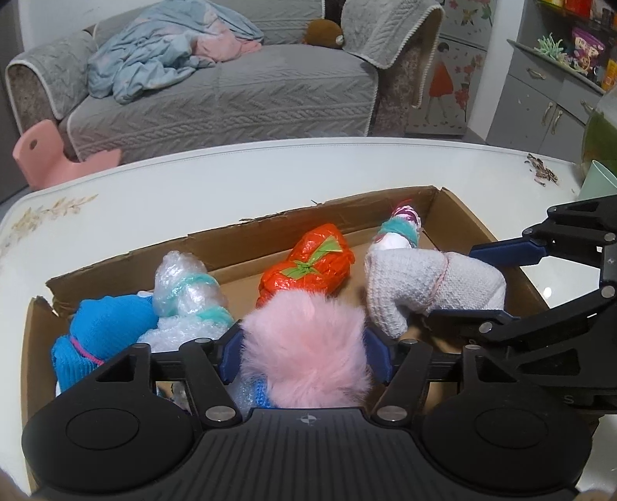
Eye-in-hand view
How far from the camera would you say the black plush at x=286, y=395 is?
I don't see the black plush anywhere in the frame.
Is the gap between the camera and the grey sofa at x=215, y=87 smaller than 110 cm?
yes
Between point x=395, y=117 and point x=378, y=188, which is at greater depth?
point x=395, y=117
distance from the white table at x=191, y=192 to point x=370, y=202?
about 18.3 cm
